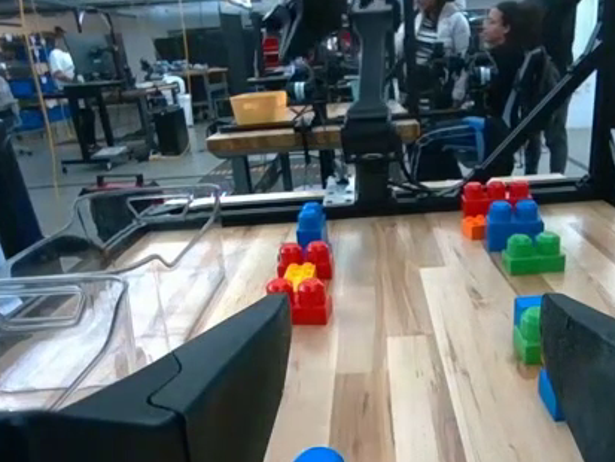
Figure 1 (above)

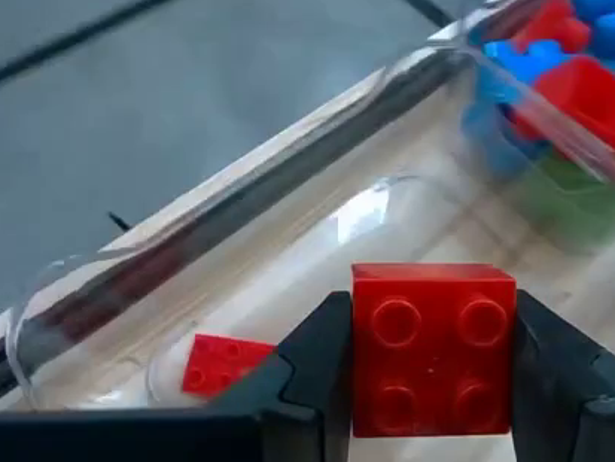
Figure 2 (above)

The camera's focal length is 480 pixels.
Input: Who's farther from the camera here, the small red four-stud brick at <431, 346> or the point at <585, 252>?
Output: In terms of distance to the camera, between the small red four-stud brick at <431, 346> and the point at <585, 252> the larger belongs to the point at <585, 252>.
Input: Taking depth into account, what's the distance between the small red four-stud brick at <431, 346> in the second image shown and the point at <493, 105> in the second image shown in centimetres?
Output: Measured in 3D, the distance from the small red four-stud brick at <431, 346> in the second image shown to the point at <493, 105> in the second image shown is 23.0cm.
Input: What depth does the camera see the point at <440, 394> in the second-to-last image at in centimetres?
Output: The distance between the camera and the point at <440, 394> in the second-to-last image comes out to 34.8cm.
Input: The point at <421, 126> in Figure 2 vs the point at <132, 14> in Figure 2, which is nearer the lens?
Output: Out of the point at <421, 126> in Figure 2 and the point at <132, 14> in Figure 2, closest to the camera is the point at <421, 126> in Figure 2.
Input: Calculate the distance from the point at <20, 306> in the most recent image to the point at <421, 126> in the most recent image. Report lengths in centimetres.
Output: Measured in 3D, the distance from the point at <20, 306> in the most recent image to the point at <421, 126> in the most recent image is 28.7cm.
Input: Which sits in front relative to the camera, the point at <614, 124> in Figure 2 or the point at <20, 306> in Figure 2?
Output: Checking the point at <614, 124> in Figure 2 against the point at <20, 306> in Figure 2, the one with less depth is the point at <614, 124> in Figure 2.
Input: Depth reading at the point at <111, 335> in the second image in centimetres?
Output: The point at <111, 335> in the second image sits 30.3cm from the camera.
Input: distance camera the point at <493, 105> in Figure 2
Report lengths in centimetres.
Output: The distance from the camera to the point at <493, 105> in Figure 2 is 27.5cm.
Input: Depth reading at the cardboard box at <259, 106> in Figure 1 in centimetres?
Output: The depth of the cardboard box at <259, 106> in Figure 1 is 195.7cm.
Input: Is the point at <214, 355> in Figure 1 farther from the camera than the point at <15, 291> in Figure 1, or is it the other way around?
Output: Of the point at <214, 355> in Figure 1 and the point at <15, 291> in Figure 1, the more remote from the camera is the point at <15, 291> in Figure 1.
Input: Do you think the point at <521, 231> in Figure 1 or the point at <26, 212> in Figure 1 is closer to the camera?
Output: Out of the point at <521, 231> in Figure 1 and the point at <26, 212> in Figure 1, closest to the camera is the point at <521, 231> in Figure 1.
